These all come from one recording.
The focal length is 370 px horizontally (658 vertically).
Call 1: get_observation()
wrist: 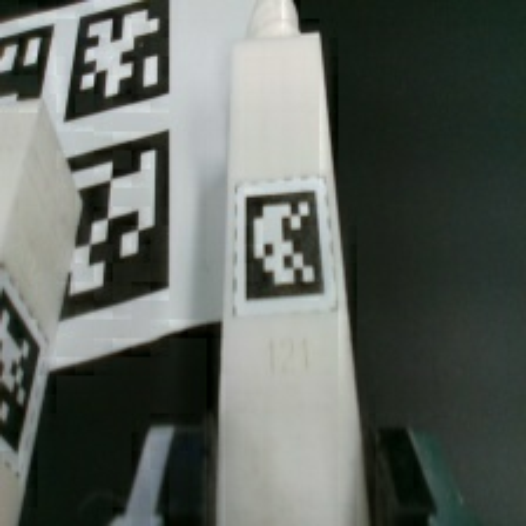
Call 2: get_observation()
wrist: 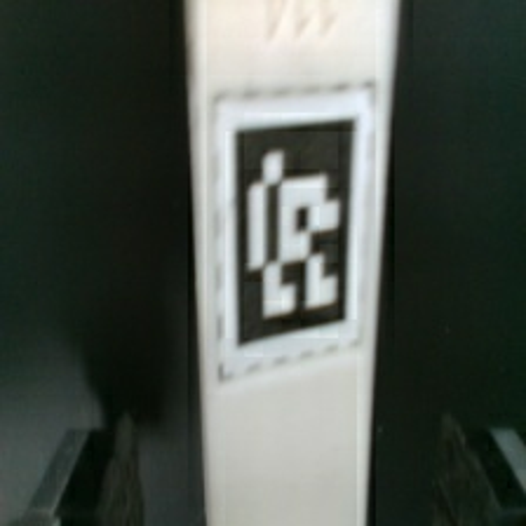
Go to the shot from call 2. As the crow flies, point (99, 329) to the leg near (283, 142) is 5cm.
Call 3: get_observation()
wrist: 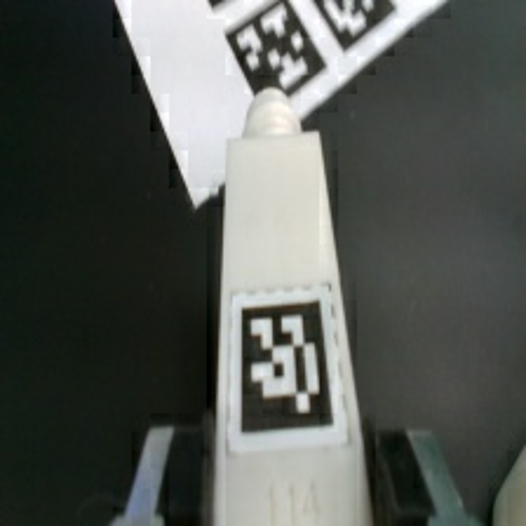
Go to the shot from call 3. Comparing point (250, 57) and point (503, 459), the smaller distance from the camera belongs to point (503, 459).
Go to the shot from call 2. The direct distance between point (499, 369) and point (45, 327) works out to 13cm.
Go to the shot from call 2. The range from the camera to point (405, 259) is 10cm.
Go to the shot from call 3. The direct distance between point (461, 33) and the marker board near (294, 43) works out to 11cm.
